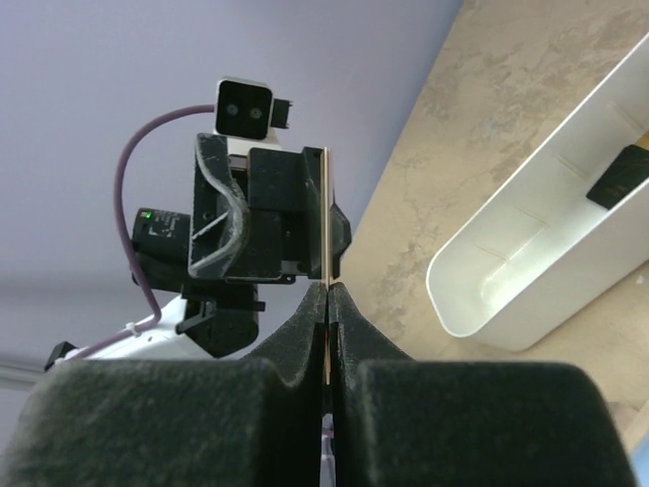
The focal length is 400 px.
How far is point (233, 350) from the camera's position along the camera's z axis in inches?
15.57

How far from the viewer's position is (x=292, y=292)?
813 mm

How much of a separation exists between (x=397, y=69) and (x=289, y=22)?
0.212 m

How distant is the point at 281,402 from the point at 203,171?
9.02 inches

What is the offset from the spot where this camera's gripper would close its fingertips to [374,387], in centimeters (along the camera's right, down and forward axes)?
(0.5, -0.4, -11.6)

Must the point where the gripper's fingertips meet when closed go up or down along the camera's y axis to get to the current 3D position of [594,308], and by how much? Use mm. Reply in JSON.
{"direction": "down", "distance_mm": 36}

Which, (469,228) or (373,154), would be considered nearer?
(469,228)

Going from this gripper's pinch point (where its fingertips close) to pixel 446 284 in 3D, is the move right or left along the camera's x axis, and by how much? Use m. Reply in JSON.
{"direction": "right", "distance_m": 0.122}

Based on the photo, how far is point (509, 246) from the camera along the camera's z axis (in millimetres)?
417

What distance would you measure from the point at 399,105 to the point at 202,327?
57.3 centimetres

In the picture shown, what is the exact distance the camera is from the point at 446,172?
578 mm

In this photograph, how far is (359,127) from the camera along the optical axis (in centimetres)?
74.3

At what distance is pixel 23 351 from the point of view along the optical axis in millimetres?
678

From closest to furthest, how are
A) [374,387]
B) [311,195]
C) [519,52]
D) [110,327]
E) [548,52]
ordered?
1. [374,387]
2. [311,195]
3. [548,52]
4. [519,52]
5. [110,327]

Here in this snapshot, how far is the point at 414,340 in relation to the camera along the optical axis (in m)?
0.520

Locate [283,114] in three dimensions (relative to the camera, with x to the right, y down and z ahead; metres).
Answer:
(-0.039, -0.108, 0.320)

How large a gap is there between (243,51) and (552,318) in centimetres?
58.7

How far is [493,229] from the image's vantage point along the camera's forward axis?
398mm

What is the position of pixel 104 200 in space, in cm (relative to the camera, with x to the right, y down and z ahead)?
(-36.6, -7.9, 63.8)

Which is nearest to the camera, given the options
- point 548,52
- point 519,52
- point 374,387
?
point 374,387

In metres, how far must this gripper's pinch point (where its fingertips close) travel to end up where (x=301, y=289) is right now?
0.673

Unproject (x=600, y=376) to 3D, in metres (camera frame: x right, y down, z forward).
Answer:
(0.218, 0.103, 0.318)

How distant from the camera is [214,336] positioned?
1.242ft

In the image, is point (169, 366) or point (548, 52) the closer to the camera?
point (169, 366)

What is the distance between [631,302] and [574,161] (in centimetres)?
13.0

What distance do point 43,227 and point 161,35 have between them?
35.3 cm
